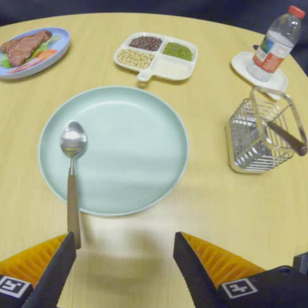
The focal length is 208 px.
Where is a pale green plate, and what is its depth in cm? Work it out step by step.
Pixel: (140, 169)
Edges: (38, 151), (188, 151)
Size in the image = 188 - 38 = 150 px
Physical size ~ 20.5 cm
Depth = focal length * physical size / size in the image = 208 * 20.5 / 150 = 28.4 cm
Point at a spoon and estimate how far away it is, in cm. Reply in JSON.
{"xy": [72, 169], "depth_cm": 24.8}
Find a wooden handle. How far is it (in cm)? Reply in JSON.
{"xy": [287, 138], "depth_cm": 19.4}
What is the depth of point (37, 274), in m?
0.079
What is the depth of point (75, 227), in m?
0.192
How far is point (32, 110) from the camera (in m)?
0.327
